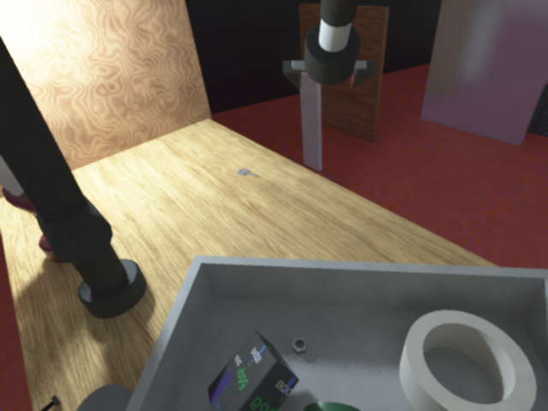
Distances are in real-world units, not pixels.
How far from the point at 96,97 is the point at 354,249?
2.205 feet

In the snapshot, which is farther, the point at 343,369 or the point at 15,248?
the point at 15,248

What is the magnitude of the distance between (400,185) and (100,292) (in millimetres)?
2057

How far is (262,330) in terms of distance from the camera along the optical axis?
1.316 ft

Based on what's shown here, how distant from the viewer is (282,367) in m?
0.272

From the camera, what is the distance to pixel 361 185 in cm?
221.2

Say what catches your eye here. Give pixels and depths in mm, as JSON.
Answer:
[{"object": "box", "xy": [253, 378], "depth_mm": 279}, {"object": "nut", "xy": [298, 342], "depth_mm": 380}]

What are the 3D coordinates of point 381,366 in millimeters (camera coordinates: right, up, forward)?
(117, -174, 353)

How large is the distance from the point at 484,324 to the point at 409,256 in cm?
15.3

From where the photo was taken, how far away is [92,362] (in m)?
0.393

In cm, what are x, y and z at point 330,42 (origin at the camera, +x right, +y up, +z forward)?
(8.1, 23.6, 47.1)

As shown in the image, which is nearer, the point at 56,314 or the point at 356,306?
the point at 356,306

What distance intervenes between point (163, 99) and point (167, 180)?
272 millimetres

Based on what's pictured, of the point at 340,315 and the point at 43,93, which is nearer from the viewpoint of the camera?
the point at 340,315

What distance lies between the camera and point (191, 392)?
35.1 cm

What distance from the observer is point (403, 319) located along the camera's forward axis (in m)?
0.393

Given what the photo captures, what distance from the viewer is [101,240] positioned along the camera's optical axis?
0.383m

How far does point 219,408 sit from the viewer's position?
0.286 meters
